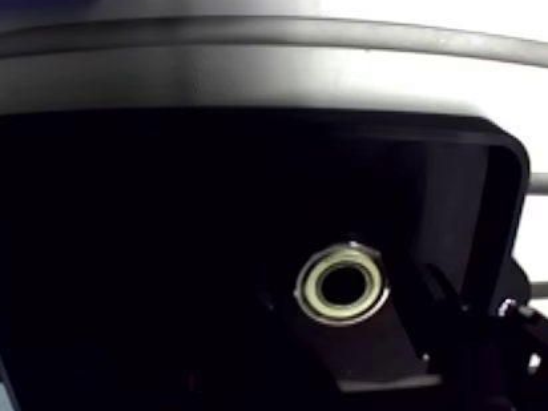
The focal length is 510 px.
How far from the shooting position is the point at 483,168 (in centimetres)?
17.0

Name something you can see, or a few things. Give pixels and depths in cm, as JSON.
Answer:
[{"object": "black tray", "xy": [85, 258], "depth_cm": 17.4}]

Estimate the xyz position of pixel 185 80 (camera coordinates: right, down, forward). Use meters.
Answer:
(-0.028, -0.040, 0.160)

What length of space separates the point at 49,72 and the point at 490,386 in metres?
0.158

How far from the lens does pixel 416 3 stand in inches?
5.98

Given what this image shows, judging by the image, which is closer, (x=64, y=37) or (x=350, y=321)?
(x=64, y=37)

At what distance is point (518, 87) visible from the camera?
0.165m

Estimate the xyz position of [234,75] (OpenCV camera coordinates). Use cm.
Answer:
(-1.2, -4.2, 16.0)

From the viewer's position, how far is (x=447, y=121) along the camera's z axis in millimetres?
160

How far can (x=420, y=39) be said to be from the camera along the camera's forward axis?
0.528 ft

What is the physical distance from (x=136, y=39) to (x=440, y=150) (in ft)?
0.353

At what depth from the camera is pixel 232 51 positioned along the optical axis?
15.7 cm

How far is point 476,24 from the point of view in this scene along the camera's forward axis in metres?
0.155

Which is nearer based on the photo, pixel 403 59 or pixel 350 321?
pixel 403 59

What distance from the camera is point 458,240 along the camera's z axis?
0.181m

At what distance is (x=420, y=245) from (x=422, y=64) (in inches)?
2.54

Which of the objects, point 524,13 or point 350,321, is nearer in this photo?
point 524,13

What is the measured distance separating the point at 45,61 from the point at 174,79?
45 millimetres
